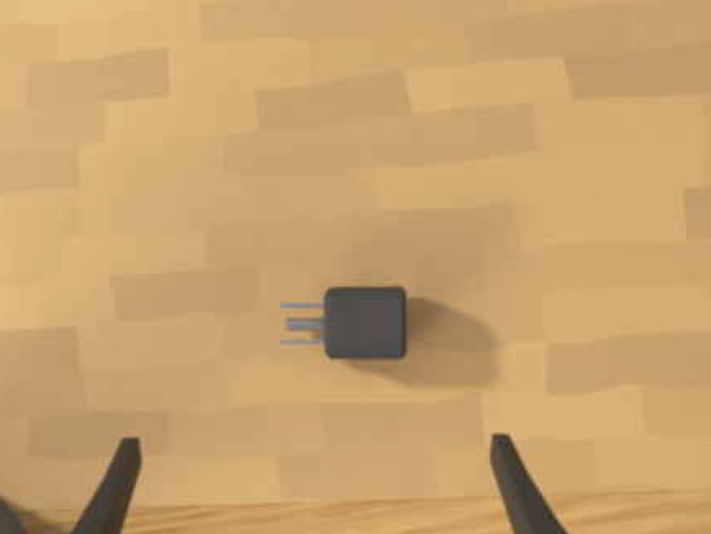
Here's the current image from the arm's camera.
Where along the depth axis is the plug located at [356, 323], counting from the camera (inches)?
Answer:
Seen from the camera, the plug located at [356, 323] lies at a depth of 10.1 inches.
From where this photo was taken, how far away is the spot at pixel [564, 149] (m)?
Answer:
The range from the camera to the spot at pixel [564, 149] is 0.287 meters.
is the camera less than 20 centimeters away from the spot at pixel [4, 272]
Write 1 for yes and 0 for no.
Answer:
0
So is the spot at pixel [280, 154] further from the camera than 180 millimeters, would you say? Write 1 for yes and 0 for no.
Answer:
1
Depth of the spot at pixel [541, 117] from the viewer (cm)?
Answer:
The estimated depth of the spot at pixel [541, 117] from the camera is 28.9 centimeters.
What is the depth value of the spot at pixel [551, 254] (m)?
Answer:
From the viewpoint of this photo, the spot at pixel [551, 254] is 0.284 meters away.
